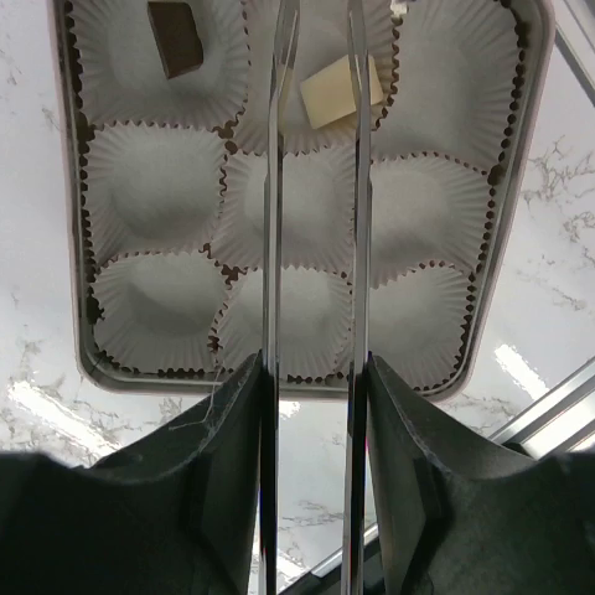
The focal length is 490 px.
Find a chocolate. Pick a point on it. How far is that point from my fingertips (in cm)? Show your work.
Where the fingertips would meet: pixel (313, 366), depth ≈ 14.9 cm
Chocolate: pixel (171, 19), depth ≈ 19.1 cm
Forward = object depth - fingertip depth = 19.1 - 14.9 = 4.2 cm
Right of the fingertips ≈ -5.7 cm
Down from the fingertips ≈ -13.2 cm
Total distance = √(forward² + right² + down²) = √(4.2² + (-5.7)² + (-13.2)²) = 15.0 cm
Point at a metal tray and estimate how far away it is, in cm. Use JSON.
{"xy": [543, 30], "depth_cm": 18.5}
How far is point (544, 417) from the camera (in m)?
0.313
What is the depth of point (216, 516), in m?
0.076
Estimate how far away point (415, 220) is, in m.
0.250
